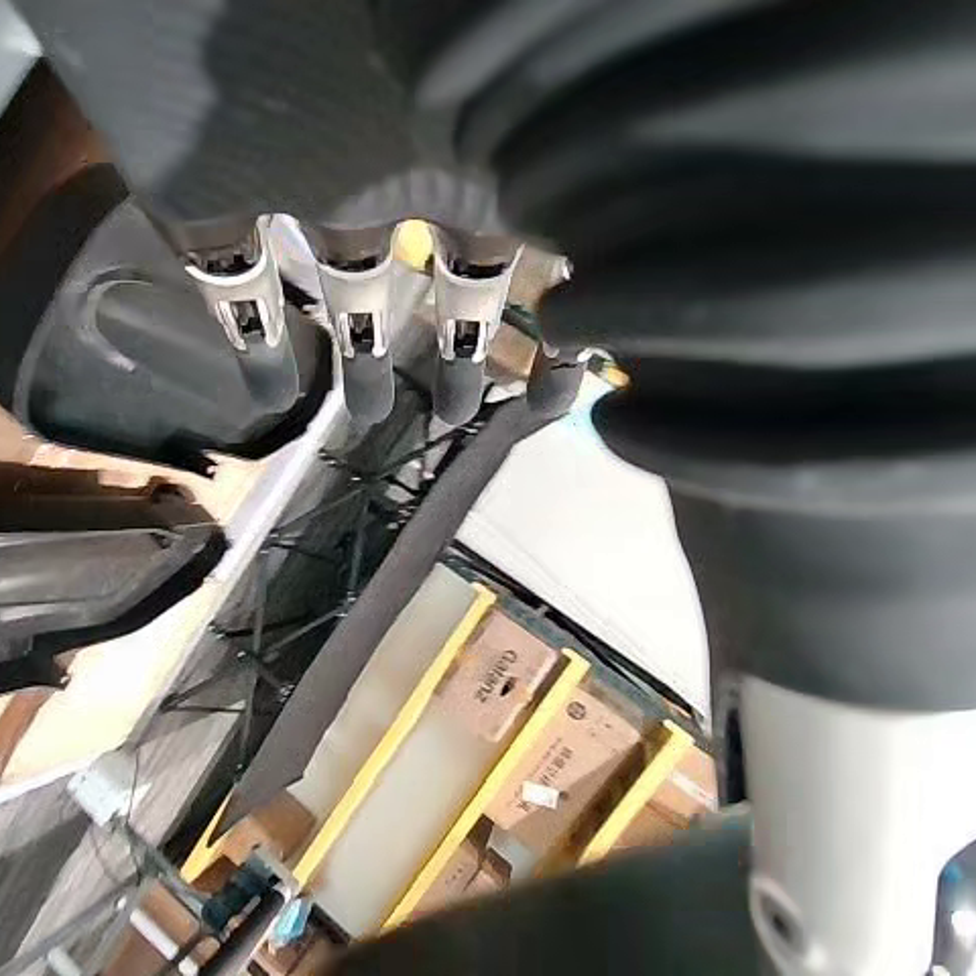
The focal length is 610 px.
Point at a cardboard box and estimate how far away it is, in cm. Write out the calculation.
Location: (505, 661)
Endpoints: (460, 653), (529, 702)
Size in pixels = sqrt((529 - 460)**2 + (702 - 653)**2) = 85 px
Physical size ~ 27.2 cm
Depth = focal length * physical size / size in pixels = 610 * 27.2 / 85 = 195.2 cm
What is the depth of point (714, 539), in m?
0.061
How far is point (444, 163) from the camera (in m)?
0.062
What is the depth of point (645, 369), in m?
0.061
